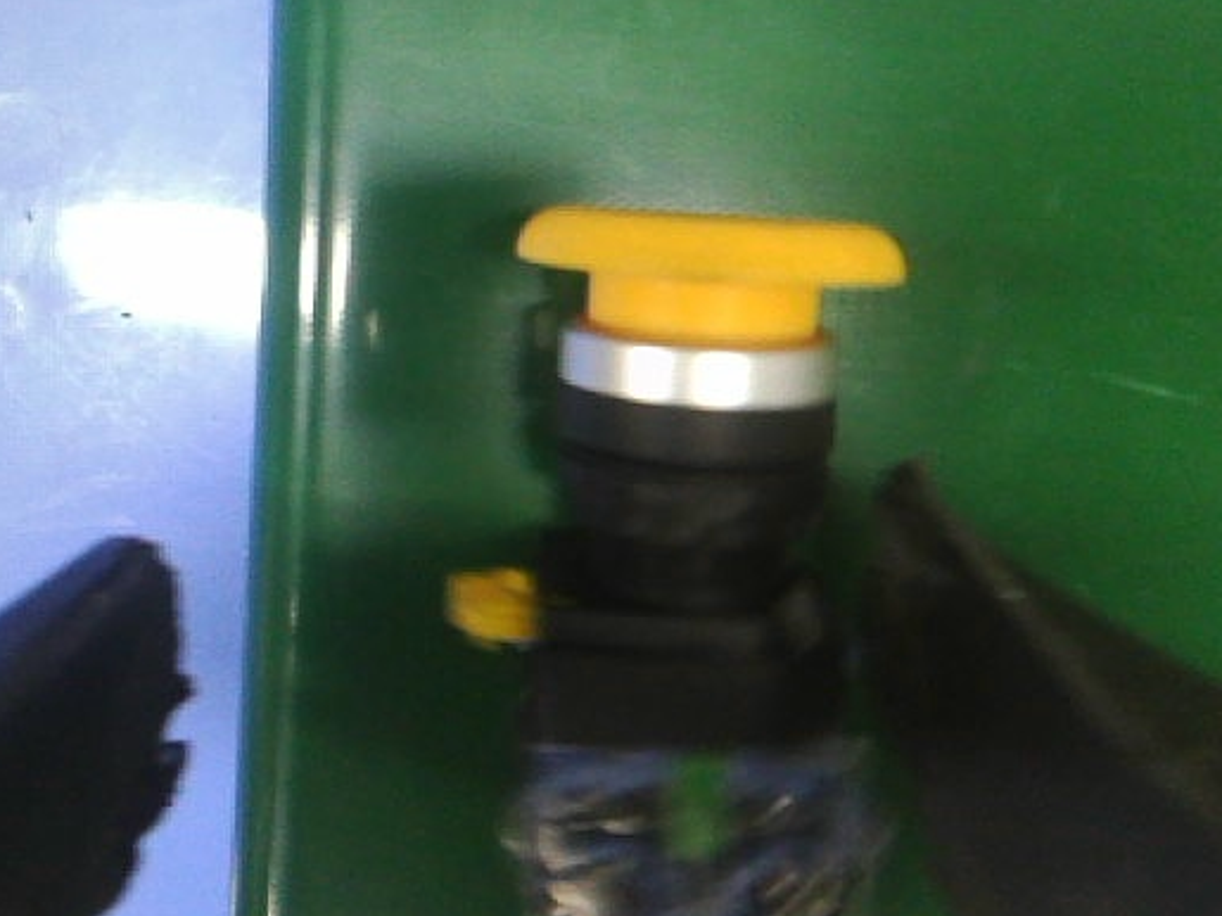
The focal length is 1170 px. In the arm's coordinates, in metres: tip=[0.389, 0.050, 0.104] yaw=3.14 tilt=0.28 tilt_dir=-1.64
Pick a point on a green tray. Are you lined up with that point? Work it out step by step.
Green tray: at (990, 43)
Going straight down, the gripper lands at: (517, 674)
Offset right in the image ≈ 0.054 m
Offset up in the image ≈ 0.068 m
Image right, in the arm's axes = (cos(yaw), sin(yaw)) = (cos(3.14), sin(3.14)) = (-1.000, 0.002)
Image up, in the arm's axes = (-sin(yaw), cos(yaw)) = (-0.002, -1.000)
Move = offset right × image right + offset up × image up = 0.054 × (-1.000, 0.002) + 0.068 × (-0.002, -1.000) = (-0.054, -0.068) m
New position = tip + move = (0.389, 0.050) + (-0.054, -0.068) = (0.335, -0.018) m
Length of the move = √((-0.054)² + (-0.068)²) = 0.087 m
Lined up (within 0.02 m)? 0.087 ≥ 0.02, so no
